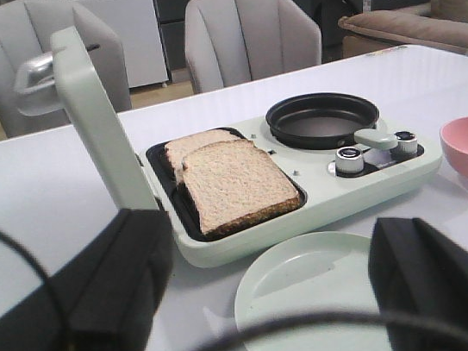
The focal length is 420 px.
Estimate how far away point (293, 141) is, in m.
0.569
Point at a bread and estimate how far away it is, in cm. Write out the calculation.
Location: (236, 186)
Endpoints: (192, 198), (278, 168)
Apparent size = √((278 - 192)² + (198 - 168)²) = 91 px
Real size ≈ 10.2 cm
Distance = focal length × real size / apparent size = 420 × 10.2 / 91 = 47.1 cm
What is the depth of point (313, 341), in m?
0.368
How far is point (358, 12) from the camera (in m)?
2.202
